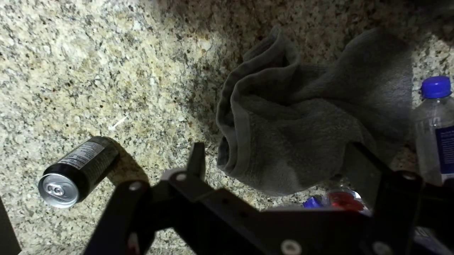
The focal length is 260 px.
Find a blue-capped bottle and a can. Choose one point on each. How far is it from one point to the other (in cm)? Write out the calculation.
Blue-capped bottle: pixel (432, 115), depth ≈ 36.1 cm
Can: pixel (71, 178), depth ≈ 34.3 cm
Difference across the image ≈ 49.7 cm
Depth difference = 36.1 - 34.3 = 1.8 cm
Total distance = sqrt(difference across the image^2 + depth difference^2) = sqrt(49.7^2 + 1.8^2) = 49.7 cm
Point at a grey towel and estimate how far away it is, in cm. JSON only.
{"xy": [298, 108], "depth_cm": 36.0}
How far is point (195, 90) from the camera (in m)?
0.416
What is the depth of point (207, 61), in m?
0.399
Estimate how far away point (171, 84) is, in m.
0.415
